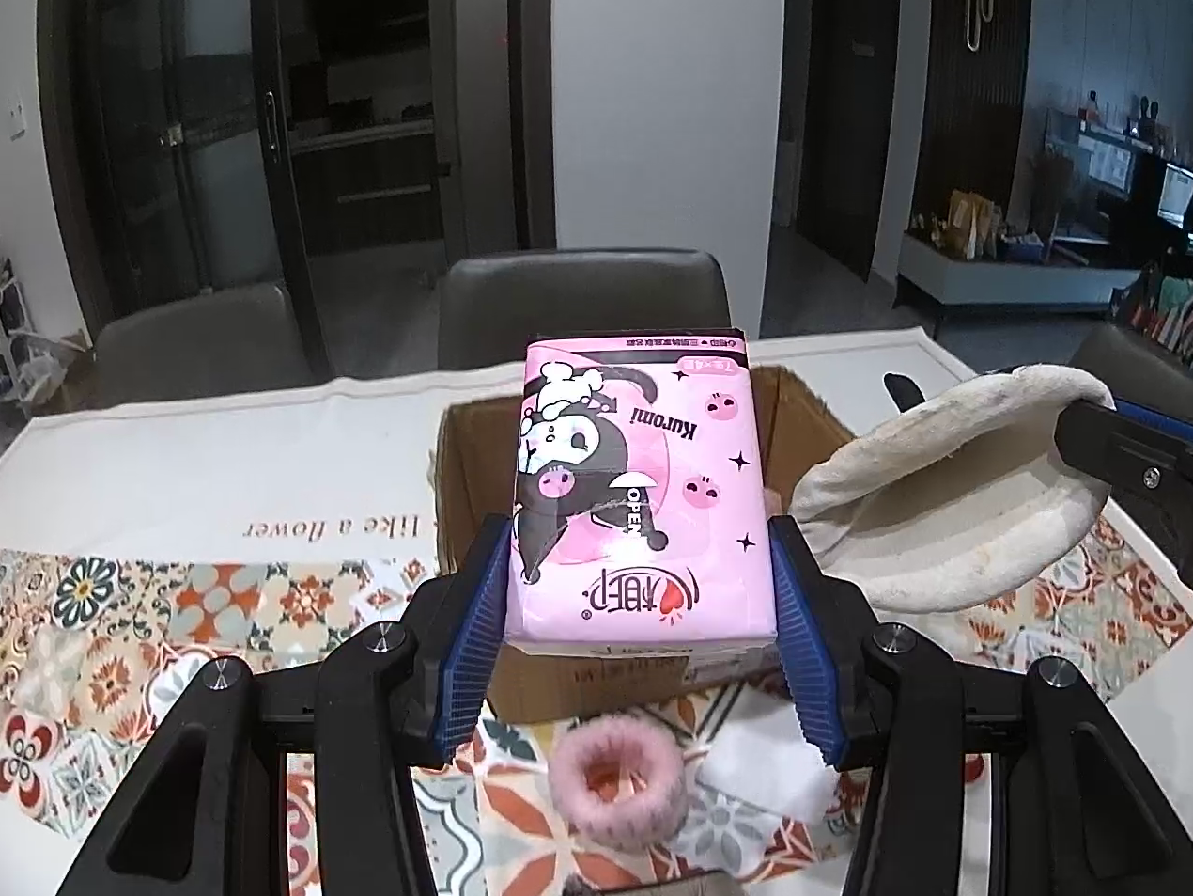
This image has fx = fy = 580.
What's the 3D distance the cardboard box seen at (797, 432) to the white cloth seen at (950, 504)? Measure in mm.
around 237mm
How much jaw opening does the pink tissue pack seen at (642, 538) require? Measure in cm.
around 4.8cm
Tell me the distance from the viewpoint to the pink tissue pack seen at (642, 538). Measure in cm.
around 10.3cm
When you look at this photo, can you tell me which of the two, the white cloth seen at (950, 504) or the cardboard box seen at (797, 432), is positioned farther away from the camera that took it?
the cardboard box
